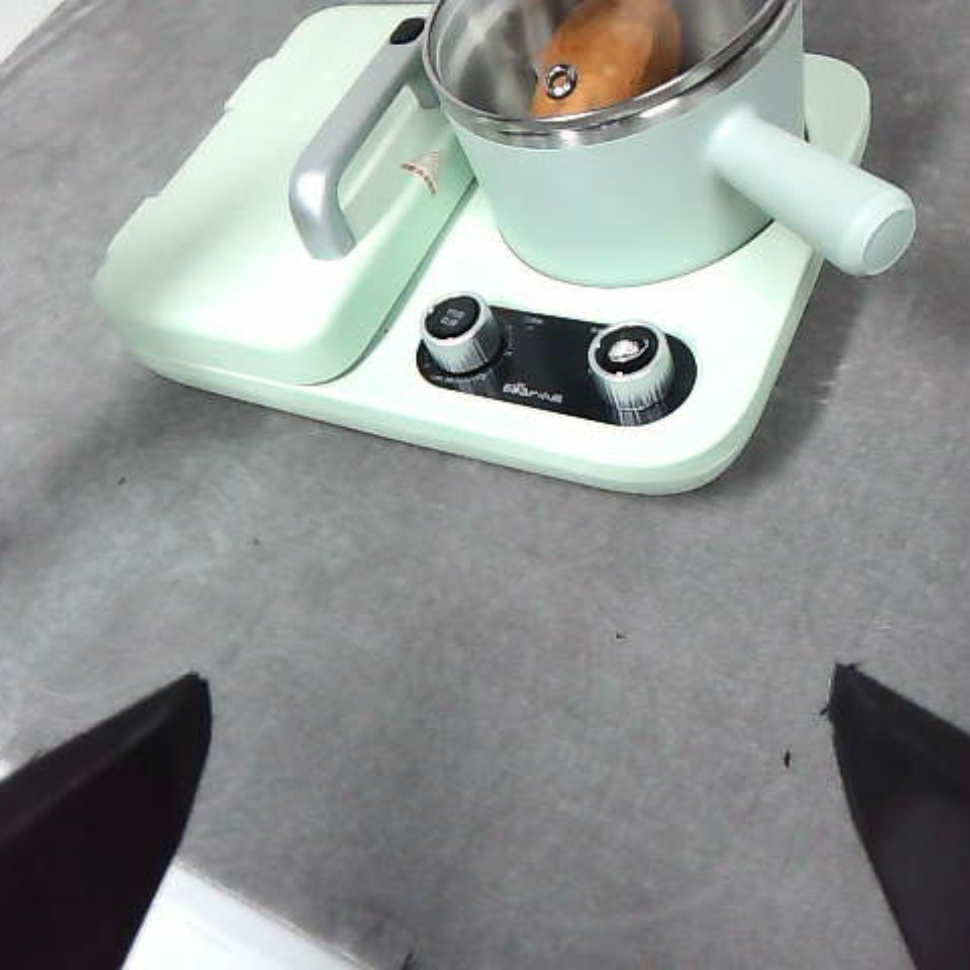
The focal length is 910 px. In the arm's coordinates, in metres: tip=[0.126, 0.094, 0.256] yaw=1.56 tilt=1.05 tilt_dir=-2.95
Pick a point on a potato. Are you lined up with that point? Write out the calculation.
Potato: pixel (609, 53)
Going straight down, the gripper lands: below the image
Error right in the image ≈ 0.007 m
Error up in the image ≈ 0.322 m
Image right, in the arm's axes = (cos(yaw), sin(yaw)) = (cos(1.56), sin(1.56)) = (0.011, 1.000)
Image up, in the arm's axes = (-sin(yaw), cos(yaw)) = (-1.000, 0.011)
Move = error right * image right + error up * image up = 0.007 * (0.011, 1.000) + 0.322 * (-1.000, 0.011) = (-0.322, 0.011) m
New position = tip + move = (0.126, 0.094) + (-0.322, 0.011) = (-0.196, 0.105) m
Length of the move = sqrt((-0.322)^2 + 0.011^2) = 0.322 m
Lined up (within 0.02 m)? 0.322 >= 0.02, so no
